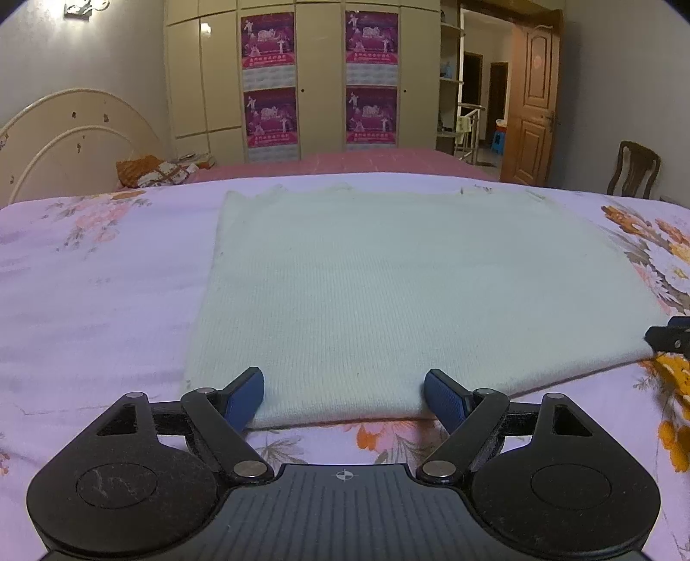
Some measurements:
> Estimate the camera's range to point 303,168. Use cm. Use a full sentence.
Point 303,168 sits 143.5 cm from the camera.
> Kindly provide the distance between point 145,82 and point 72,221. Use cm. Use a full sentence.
The distance of point 145,82 from point 72,221 is about 187.0 cm.
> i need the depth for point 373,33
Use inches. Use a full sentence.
Point 373,33 lies at roughly 66.1 in from the camera.
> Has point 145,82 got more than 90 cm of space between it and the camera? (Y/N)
Y
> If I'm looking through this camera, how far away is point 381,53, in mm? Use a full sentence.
The estimated depth of point 381,53 from the camera is 1781 mm.
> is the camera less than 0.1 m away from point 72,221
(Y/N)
N
